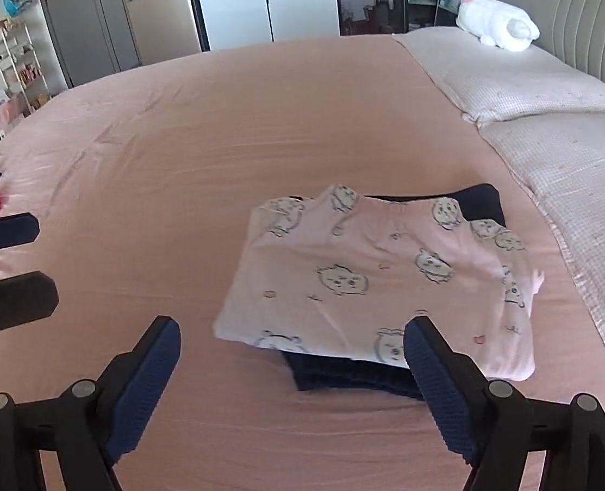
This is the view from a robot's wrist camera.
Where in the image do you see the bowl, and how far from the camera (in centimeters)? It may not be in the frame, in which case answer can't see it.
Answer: can't see it
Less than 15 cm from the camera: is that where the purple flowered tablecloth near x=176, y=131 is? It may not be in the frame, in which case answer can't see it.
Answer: can't see it
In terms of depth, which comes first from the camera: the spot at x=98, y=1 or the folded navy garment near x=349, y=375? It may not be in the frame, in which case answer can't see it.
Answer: folded navy garment near x=349, y=375
